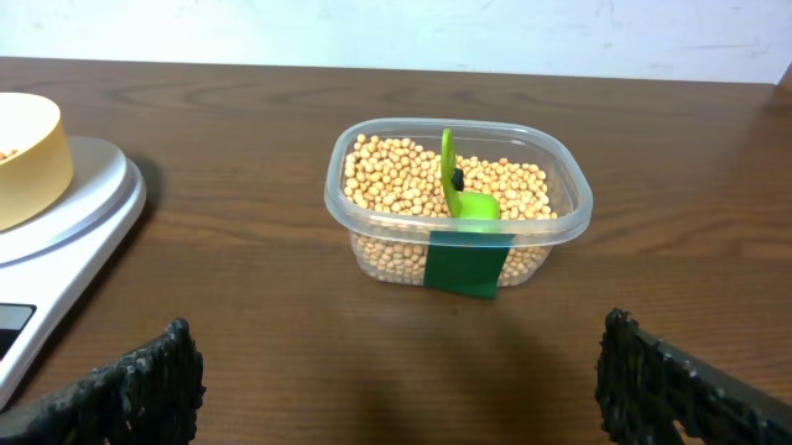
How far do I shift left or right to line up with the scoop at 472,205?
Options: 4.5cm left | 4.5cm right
4.5cm right
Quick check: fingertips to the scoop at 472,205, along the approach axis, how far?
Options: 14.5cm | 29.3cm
14.5cm
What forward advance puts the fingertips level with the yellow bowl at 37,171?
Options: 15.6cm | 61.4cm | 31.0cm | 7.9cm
15.6cm
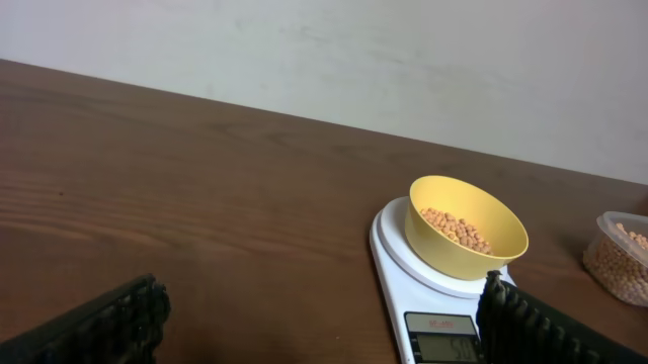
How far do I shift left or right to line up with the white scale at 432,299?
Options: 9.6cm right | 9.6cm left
9.6cm right
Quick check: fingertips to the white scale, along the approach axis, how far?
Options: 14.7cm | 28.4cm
14.7cm
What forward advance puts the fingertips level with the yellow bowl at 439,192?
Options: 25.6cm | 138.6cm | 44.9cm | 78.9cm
25.6cm
